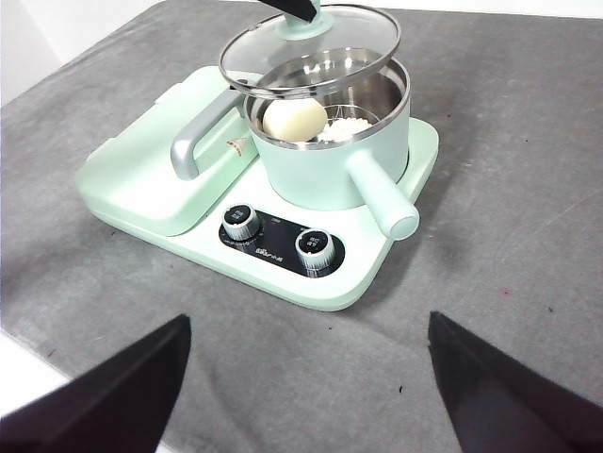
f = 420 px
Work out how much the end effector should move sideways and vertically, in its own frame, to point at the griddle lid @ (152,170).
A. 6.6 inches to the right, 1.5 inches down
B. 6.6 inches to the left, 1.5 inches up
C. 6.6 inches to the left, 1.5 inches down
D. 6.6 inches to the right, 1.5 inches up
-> C. 6.6 inches to the left, 1.5 inches down
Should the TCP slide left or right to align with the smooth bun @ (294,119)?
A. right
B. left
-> B. left
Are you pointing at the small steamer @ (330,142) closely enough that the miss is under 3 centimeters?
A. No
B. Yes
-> B. Yes
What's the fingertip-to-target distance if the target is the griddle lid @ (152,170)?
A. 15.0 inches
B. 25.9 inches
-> A. 15.0 inches
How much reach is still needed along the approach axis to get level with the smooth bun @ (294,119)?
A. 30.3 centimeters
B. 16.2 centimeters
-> A. 30.3 centimeters
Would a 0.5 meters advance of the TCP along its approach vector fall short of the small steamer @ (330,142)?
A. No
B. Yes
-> A. No
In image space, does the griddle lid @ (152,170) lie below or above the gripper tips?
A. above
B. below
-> A. above
